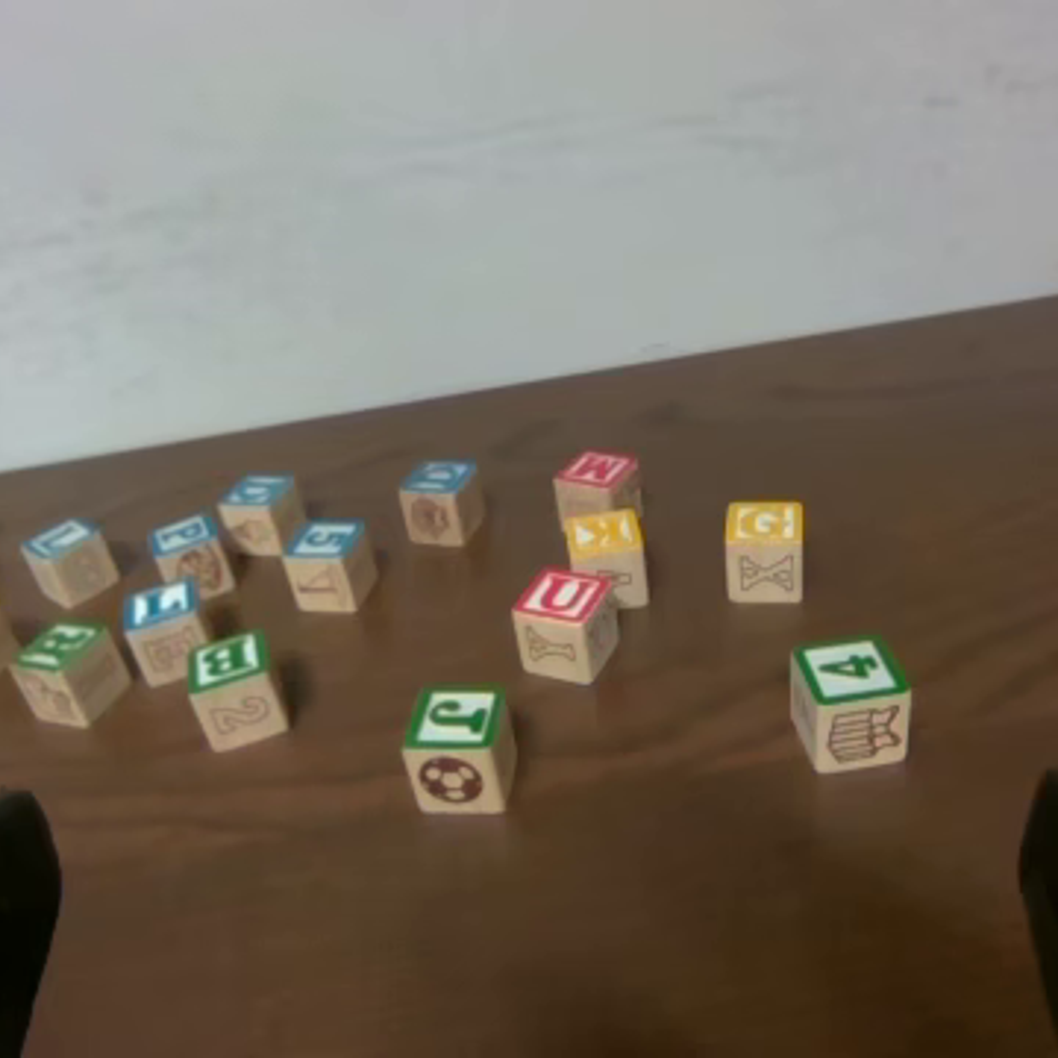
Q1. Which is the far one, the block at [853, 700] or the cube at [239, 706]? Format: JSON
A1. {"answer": "cube"}

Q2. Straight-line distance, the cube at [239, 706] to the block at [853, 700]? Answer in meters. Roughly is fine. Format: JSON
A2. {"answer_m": 0.22}

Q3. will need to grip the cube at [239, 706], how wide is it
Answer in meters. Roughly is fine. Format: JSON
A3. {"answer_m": 0.03}

